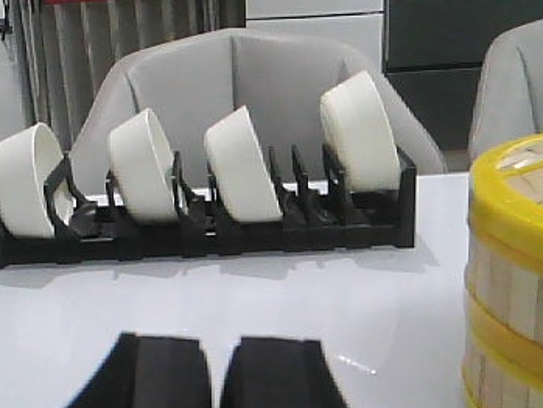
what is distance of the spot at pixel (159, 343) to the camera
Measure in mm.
about 121 millimetres
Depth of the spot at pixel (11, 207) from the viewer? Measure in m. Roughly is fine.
about 0.68 metres
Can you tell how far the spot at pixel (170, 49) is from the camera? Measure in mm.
about 1065 millimetres
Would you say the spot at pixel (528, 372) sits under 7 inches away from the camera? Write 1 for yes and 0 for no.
0
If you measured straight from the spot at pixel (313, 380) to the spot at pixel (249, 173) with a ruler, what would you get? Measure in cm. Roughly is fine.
about 58 centimetres
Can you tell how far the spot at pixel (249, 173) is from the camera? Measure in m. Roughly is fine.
about 0.68 metres
